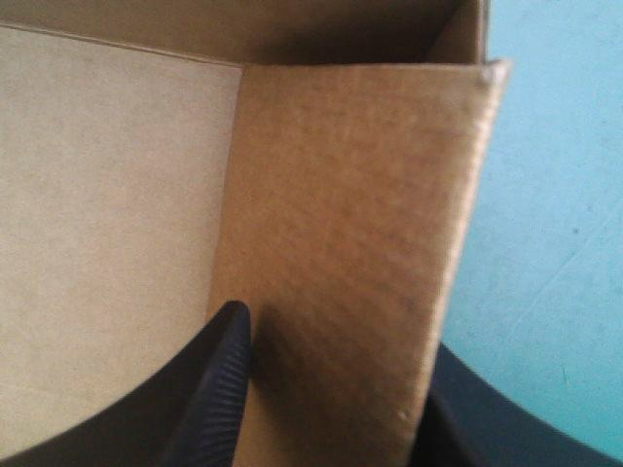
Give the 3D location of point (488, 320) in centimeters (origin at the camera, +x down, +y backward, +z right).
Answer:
(4.1, -18.1, 6.6)

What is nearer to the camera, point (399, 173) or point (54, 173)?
point (399, 173)

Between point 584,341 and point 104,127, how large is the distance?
195mm

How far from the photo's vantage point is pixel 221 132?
0.177 metres

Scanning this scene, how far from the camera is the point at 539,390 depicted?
18.3cm

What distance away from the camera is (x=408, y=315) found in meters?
0.073

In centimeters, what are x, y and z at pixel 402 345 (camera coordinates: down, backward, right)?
(2.1, -7.3, 1.4)

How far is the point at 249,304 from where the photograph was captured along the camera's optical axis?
0.452ft

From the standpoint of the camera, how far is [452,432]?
0.225ft

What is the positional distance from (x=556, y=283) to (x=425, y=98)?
0.443 ft

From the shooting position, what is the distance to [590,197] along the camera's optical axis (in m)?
0.171

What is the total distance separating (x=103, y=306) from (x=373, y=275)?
146 millimetres

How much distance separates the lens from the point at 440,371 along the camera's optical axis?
87mm

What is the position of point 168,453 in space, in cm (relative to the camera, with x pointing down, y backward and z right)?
(3.0, -6.0, -1.8)

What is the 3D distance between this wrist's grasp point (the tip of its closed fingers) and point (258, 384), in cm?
2.0

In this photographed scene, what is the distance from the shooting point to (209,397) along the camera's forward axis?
0.266 ft

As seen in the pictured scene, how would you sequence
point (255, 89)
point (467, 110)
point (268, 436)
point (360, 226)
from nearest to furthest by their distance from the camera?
1. point (467, 110)
2. point (360, 226)
3. point (268, 436)
4. point (255, 89)

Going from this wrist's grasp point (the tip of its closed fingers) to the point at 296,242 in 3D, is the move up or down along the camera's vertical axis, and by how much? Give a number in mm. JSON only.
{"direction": "up", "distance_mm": 25}

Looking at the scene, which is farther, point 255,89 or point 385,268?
point 255,89

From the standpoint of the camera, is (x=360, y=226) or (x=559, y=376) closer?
(x=360, y=226)

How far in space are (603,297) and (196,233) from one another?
0.152 m

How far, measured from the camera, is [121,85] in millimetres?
178

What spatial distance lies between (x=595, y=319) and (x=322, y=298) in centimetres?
13.2

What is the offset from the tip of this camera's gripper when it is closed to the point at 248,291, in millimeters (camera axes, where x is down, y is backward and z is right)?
(-9, -18, -19)

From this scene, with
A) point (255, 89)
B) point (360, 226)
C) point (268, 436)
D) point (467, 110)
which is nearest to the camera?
point (467, 110)

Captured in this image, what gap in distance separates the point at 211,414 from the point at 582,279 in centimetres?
14.9

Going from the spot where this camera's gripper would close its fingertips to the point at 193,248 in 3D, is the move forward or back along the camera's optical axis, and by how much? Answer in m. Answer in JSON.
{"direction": "forward", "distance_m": 0.063}
